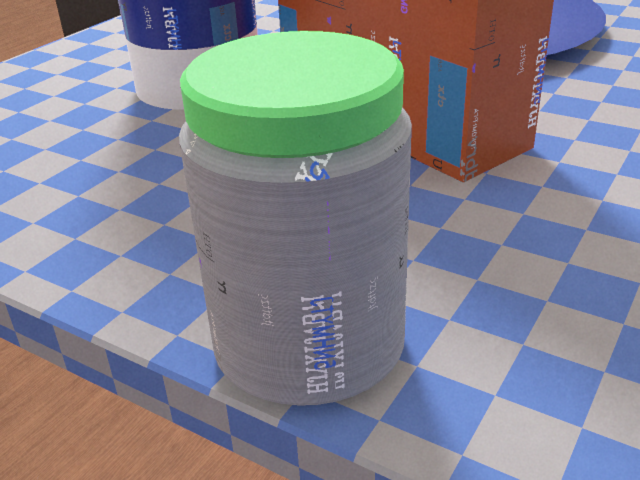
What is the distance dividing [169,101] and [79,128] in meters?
0.059

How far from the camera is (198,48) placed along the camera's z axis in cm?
45.6

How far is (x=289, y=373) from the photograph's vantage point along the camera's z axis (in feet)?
0.794

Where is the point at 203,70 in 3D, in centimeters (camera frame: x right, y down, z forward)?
(-3.5, -5.1, 21.9)

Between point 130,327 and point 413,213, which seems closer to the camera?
point 130,327

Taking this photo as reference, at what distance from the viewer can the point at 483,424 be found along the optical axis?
0.247 metres

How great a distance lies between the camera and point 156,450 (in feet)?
4.369

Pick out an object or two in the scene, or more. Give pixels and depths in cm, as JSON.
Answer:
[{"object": "jar", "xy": [300, 210], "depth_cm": 20.6}]

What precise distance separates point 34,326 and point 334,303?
0.155 m

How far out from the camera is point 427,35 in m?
0.363

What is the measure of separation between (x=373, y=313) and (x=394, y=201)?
0.039 m

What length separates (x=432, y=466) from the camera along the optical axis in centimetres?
23.4

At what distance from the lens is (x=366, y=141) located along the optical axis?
0.208 metres

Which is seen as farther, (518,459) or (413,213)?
(413,213)

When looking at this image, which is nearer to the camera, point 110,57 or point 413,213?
point 413,213

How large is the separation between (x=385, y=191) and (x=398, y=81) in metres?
0.032

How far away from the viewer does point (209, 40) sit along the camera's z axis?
0.456 meters

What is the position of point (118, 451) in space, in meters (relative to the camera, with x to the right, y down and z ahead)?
(-0.368, 0.386, 1.333)
